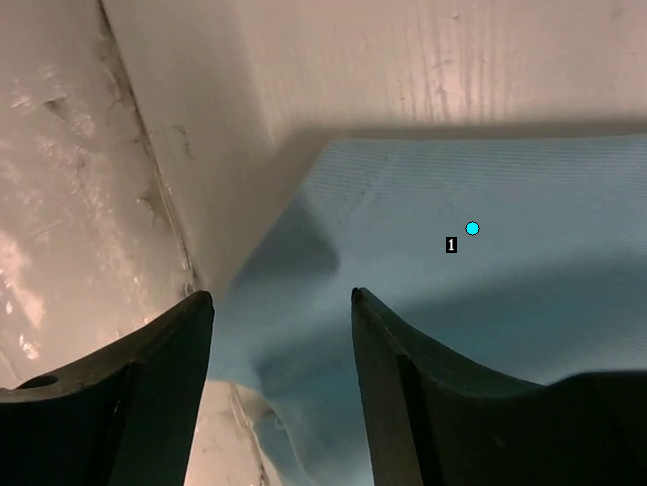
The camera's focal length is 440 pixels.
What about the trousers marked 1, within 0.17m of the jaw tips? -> Yes.
